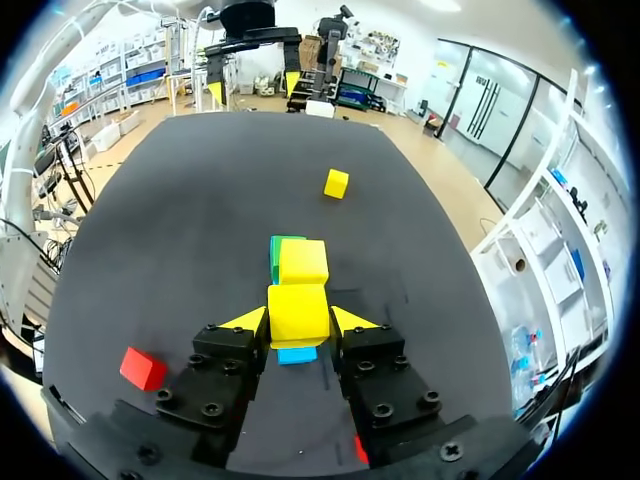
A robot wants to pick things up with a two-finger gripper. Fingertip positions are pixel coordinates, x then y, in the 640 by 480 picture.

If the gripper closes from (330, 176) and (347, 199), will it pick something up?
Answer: Yes

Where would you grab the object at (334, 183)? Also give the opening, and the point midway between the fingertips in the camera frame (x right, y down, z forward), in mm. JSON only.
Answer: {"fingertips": [[319, 183], [350, 192]], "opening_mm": 51, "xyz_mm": [45, -71, 327]}

